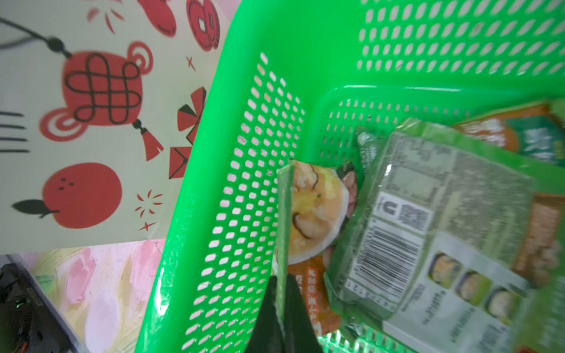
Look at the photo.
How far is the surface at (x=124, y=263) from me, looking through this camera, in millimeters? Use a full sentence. Looking through the camera, the surface at (x=124, y=263) is about 244 millimeters away.
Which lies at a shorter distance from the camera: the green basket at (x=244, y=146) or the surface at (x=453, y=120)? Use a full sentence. Of the two, the green basket at (x=244, y=146) and the surface at (x=453, y=120), the one nearest the camera is the green basket at (x=244, y=146).
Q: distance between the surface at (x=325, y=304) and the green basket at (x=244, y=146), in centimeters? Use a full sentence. The straight-line distance between the surface at (x=325, y=304) and the green basket at (x=244, y=146) is 11.1 centimeters.
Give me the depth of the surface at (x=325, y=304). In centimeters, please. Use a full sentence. The range from the camera to the surface at (x=325, y=304) is 13.2 centimeters.
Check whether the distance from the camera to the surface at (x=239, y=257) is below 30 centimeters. Yep.
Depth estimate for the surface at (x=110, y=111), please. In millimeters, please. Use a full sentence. From the lens, the surface at (x=110, y=111) is about 108 millimeters away.
